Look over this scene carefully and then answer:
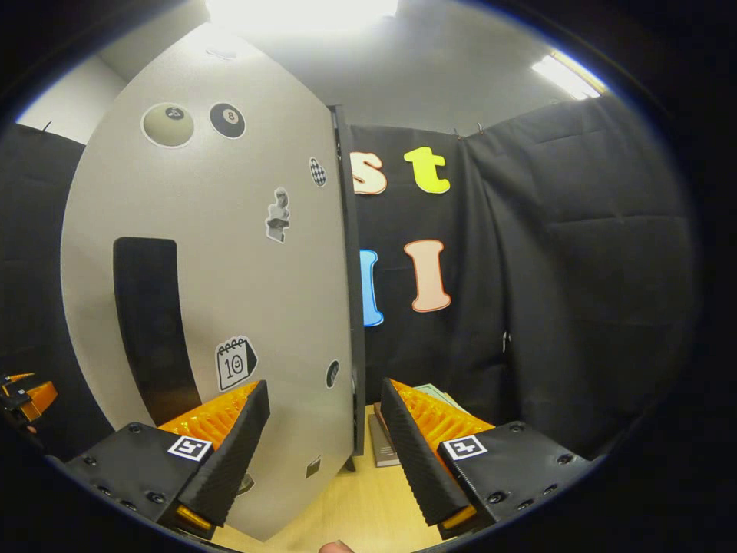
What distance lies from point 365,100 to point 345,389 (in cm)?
136.0

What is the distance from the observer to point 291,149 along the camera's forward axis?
23.8cm

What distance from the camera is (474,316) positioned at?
0.913 metres

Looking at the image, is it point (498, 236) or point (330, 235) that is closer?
point (330, 235)

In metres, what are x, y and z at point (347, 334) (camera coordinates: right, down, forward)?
(-0.031, 0.101, 0.364)

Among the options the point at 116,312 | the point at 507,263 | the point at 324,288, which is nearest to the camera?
the point at 116,312

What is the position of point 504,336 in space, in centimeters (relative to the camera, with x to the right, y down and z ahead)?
(54.1, 25.2, 83.0)

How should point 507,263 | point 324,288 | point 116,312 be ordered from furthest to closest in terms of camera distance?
point 507,263 → point 324,288 → point 116,312

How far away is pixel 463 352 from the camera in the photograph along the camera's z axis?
2.983 feet

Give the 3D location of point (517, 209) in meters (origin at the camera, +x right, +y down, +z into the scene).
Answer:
(0.590, -0.290, 0.794)

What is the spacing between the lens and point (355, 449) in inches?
15.42

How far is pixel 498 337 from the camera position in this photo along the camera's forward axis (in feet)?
2.770

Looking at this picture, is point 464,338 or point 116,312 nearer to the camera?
point 116,312

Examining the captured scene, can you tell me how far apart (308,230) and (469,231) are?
2.798ft

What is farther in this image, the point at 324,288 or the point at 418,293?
the point at 418,293

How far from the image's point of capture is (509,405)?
2.435 ft

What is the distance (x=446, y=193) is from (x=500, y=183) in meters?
0.253

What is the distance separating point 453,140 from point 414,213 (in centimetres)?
56.9

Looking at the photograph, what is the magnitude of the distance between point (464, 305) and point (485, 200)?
0.505 m

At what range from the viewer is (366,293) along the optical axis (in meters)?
0.844

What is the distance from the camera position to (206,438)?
0.198 feet

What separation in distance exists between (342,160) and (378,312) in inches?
24.00

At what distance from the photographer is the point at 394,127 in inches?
37.49
